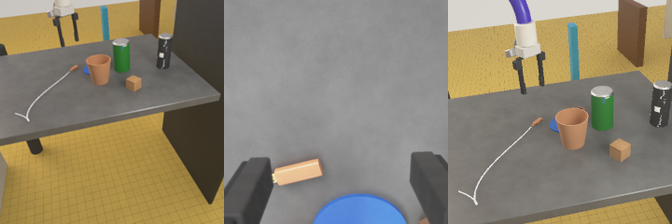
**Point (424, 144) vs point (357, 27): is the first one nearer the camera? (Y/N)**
N

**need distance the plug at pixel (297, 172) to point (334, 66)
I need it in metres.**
0.089

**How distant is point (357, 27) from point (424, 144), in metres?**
0.106

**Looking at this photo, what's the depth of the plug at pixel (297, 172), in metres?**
0.205

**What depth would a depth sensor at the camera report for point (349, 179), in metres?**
0.217

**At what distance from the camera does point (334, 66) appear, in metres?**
0.188

